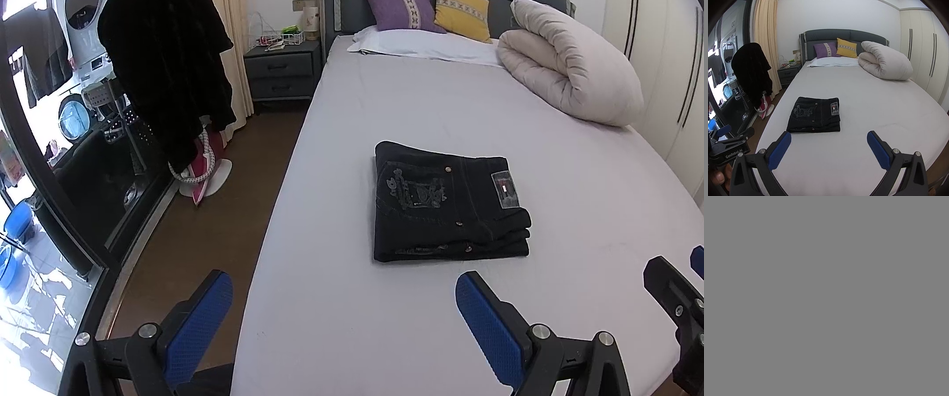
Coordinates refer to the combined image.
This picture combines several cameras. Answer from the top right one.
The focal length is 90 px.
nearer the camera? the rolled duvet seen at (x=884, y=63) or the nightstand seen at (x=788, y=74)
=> the rolled duvet
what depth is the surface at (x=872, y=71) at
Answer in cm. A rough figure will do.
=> 105 cm
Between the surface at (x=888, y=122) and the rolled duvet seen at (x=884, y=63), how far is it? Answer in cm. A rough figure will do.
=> 76 cm
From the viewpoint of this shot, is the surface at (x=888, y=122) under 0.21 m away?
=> nope
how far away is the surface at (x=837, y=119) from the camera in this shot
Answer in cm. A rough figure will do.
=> 42 cm
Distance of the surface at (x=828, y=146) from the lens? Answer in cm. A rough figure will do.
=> 34 cm
